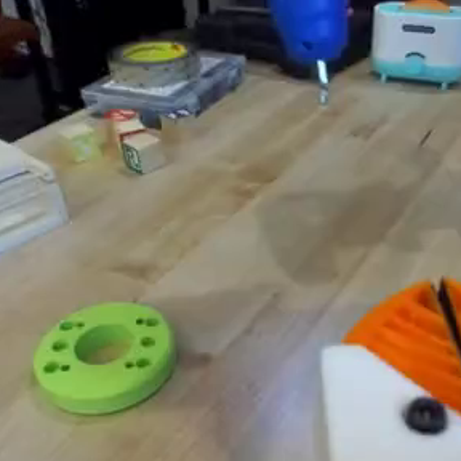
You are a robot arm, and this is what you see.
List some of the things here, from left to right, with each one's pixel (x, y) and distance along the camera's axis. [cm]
wooden toy block: [82, 141]; 62.0 cm
green plastic ring: [109, 357]; 39.3 cm
wooden toy block: [143, 152]; 59.2 cm
tape roll: [157, 63]; 69.6 cm
clear plastic case: [220, 74]; 75.5 cm

